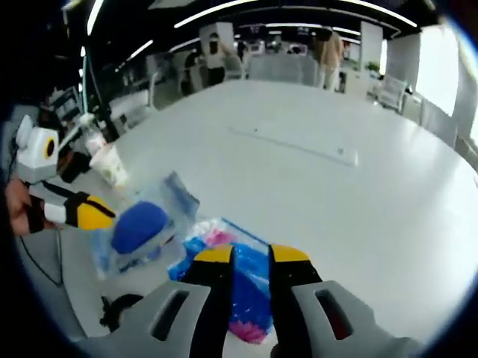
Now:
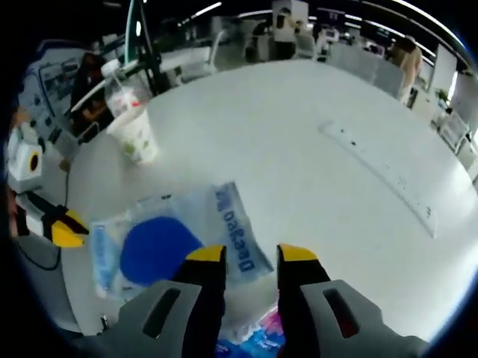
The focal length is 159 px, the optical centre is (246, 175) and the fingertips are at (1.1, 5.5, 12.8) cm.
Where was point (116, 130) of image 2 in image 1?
[96, 162]
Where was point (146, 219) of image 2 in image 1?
[128, 207]
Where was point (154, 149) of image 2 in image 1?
[124, 173]
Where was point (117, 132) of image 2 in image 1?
[97, 163]
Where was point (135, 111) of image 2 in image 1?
[107, 148]
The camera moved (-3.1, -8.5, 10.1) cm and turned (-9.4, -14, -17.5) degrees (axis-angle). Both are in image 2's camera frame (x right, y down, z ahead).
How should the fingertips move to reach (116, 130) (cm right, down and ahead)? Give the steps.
Same point in image 1: (96, 162)
Lens distortion: too large to triangulate
Depth ≈ 15.2 cm
Right of the camera ≈ -17.3 cm
Down from the camera ≈ -5.9 cm
Offset = (right, down, depth) − fingertips = (-17.3, -5.9, 15.2) − (1.1, 5.5, 12.8) = (-18.4, -11.4, 2.4) cm
Between the fingers? no
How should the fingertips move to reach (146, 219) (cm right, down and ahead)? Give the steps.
Same point in image 1: (128, 207)
Lens distortion: too large to triangulate
Depth ≈ 15.2 cm
Right of the camera ≈ -11.6 cm
Down from the camera ≈ 5.2 cm
Offset = (right, down, depth) − fingertips = (-11.6, 5.2, 15.2) − (1.1, 5.5, 12.8) = (-12.7, -0.3, 2.4) cm
Between the fingers? no
